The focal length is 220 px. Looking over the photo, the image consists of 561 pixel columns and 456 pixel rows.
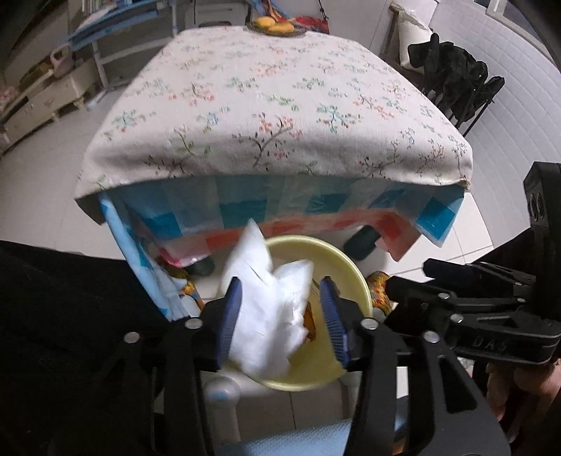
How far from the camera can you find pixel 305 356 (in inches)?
13.94

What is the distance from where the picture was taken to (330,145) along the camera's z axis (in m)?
0.175

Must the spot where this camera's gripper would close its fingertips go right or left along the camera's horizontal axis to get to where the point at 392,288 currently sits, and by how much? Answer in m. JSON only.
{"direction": "right", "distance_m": 0.077}

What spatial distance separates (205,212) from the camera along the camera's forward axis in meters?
0.236

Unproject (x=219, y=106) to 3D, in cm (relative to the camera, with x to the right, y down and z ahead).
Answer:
(-5.2, -10.6, 16.3)

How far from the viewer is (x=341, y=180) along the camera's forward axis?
23.1 cm

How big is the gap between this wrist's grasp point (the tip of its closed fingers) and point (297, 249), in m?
0.200

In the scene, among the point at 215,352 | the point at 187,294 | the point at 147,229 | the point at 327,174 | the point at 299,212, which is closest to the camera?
the point at 215,352

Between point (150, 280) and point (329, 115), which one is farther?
point (150, 280)

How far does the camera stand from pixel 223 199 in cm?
22.4

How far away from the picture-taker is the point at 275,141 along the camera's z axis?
164 mm

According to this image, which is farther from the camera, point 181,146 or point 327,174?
point 327,174

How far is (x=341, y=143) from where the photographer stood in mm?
175

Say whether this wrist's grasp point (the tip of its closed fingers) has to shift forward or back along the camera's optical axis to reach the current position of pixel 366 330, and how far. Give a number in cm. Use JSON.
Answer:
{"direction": "back", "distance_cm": 6.4}

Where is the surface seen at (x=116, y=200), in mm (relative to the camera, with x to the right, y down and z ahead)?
(-161, -27, 169)

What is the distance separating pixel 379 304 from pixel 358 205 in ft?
0.872

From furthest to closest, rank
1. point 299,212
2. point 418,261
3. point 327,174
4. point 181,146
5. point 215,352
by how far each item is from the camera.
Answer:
point 418,261 → point 299,212 → point 327,174 → point 181,146 → point 215,352

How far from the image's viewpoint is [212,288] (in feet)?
1.610

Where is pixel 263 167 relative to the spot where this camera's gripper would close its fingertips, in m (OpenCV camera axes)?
(-0.013, -0.087, 0.051)

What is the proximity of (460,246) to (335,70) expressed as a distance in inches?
33.62

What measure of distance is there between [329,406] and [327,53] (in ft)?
2.537

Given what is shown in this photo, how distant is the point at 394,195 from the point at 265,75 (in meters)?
0.248

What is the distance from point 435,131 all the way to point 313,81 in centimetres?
17.2

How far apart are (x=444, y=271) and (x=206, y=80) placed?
31.1cm

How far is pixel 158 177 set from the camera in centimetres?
16.3

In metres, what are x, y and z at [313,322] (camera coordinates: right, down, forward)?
(0.073, 0.204, 0.432)
